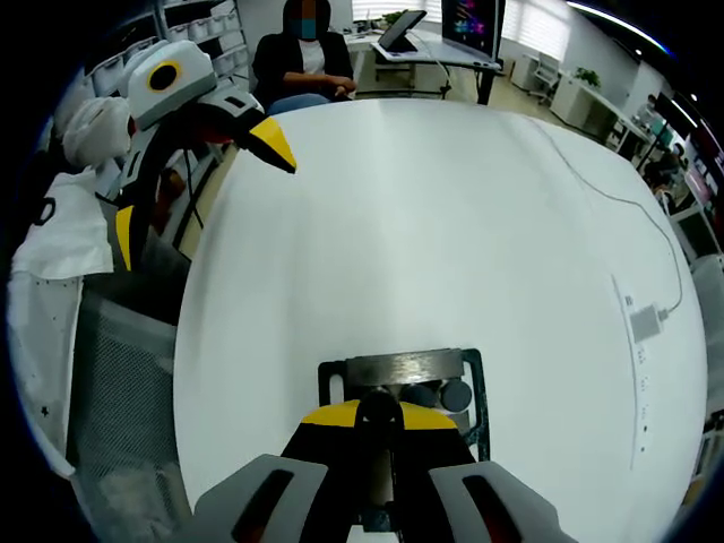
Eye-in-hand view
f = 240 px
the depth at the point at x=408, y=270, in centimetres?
About 22.6 cm from the camera.
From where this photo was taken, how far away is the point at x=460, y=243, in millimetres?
The camera is 237 mm from the point at x=460, y=243.
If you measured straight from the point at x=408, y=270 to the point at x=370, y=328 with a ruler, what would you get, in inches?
Close to 2.6 in.
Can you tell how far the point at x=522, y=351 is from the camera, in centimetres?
Approximately 18.9 cm.
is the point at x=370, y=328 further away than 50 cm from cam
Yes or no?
No
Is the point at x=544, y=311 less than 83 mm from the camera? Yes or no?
No
